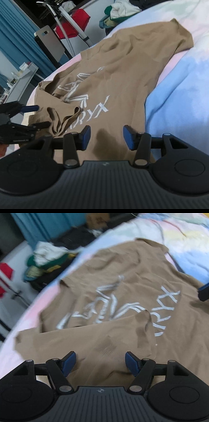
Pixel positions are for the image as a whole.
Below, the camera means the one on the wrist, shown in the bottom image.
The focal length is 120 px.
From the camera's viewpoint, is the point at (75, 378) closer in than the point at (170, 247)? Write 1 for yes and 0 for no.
1

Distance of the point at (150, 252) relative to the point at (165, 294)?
~19.8 cm.

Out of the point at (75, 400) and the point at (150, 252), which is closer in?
The point at (75, 400).

